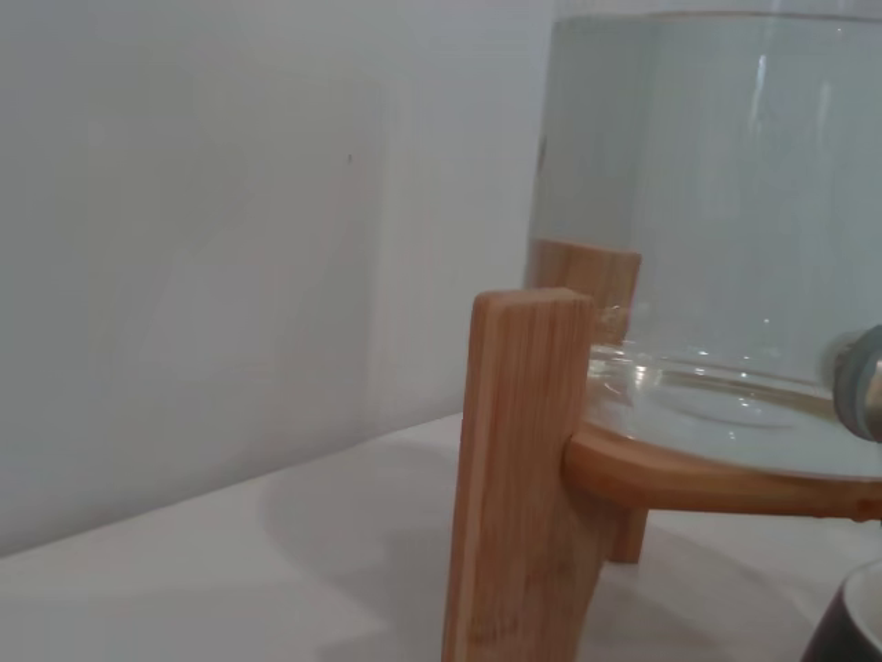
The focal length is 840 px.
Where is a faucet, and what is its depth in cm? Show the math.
Location: (862, 385)
Opposite edges: (857, 338), (857, 436)
Size in pixels = 436 - 338 = 98 px
Actual size: about 2.5 cm
Depth = focal length * actual size / size in pixels = 840 * 2.5 / 98 = 21.4 cm
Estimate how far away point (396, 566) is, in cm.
36.3
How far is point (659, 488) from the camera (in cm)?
22.3
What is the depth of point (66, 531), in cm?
37.4
